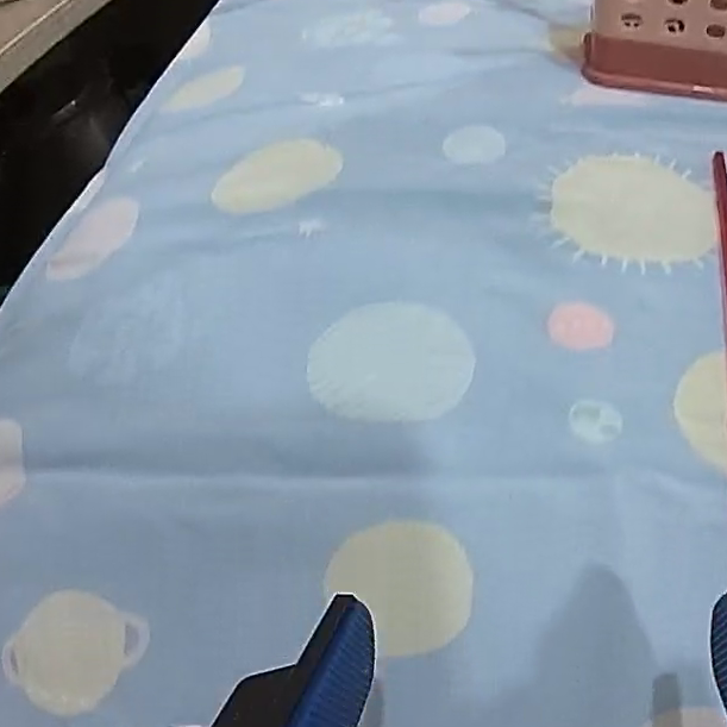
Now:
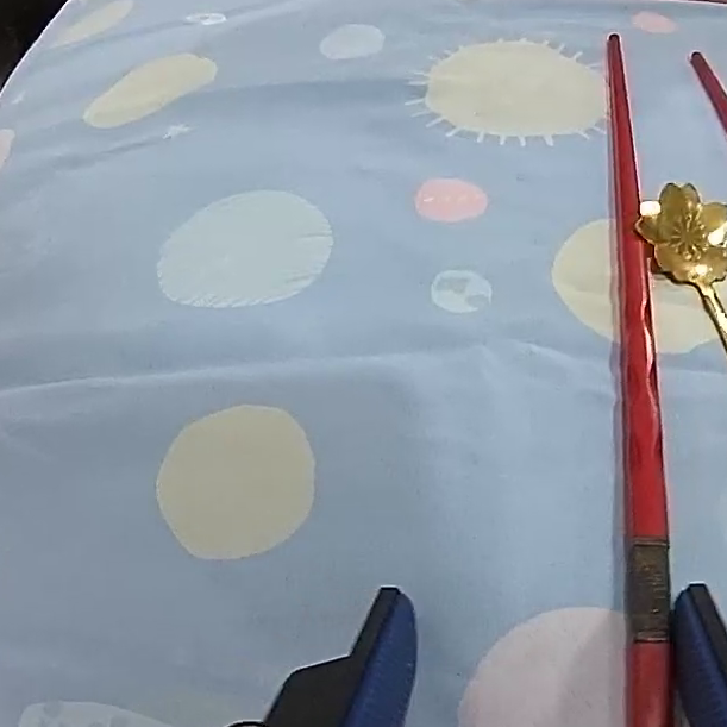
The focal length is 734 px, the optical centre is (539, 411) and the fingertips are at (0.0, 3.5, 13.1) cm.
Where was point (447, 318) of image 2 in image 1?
[583, 446]
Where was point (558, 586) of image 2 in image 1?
[678, 689]
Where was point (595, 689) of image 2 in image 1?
out of view
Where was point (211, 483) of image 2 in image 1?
[374, 589]
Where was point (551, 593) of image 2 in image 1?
[672, 695]
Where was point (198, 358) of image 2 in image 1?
[352, 469]
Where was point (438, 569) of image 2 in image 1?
[578, 674]
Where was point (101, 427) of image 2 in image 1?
[263, 527]
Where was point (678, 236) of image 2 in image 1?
out of view
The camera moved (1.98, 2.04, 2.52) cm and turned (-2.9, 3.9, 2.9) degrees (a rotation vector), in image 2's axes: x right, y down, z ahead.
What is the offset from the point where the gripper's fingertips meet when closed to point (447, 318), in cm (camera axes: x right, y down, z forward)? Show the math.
Same point in image 1: (583, 446)
Lens distortion: small
Without the rotation = (583, 446) rotated by (2.9, -3.9, -2.9) degrees = (534, 408)
Disparity in y = 408 - 318 = 90 px
Pixels from centre = 408 - 411 = -3 px
Depth = (focal length × move down - pixels from centre × move ahead) / disparity = (734 × 2.04 - (-3) × 2.52) / 90 = (1497.36 - (-7.56)) / 90 = 1504.92 / 90 = 16.7 cm
Right of the camera = (x - centre x) × depth / focal length = (447 - 539) × 16.7 / 734 = -2.1 cm
Down from the camera = (y - centre y) × depth / focal length = (318 - 411) × 16.7 / 734 = -2.1 cm
Offset = (right, down, depth) - fingertips = (-2.1, -2.1, 16.7) - (0.0, 3.5, 13.1) = (-2.1, -5.6, 3.6) cm
Between the fingers? no
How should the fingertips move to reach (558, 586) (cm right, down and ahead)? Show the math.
Same point in image 1: (678, 689)
Lens distortion: too large to triangulate
Depth by eye ≈ 13.2 cm
Right of the camera = (x - centre x) × depth / focal length = (558 - 539) × 13.2 / 734 = 0.3 cm
Down from the camera = (y - centre y) × depth / focal length = (586 - 411) × 13.2 / 734 = 3.1 cm
Offset = (right, down, depth) - fingertips = (0.3, 3.1, 13.2) - (0.0, 3.5, 13.1) = (0.3, -0.4, 0.1) cm
Between the fingers? yes
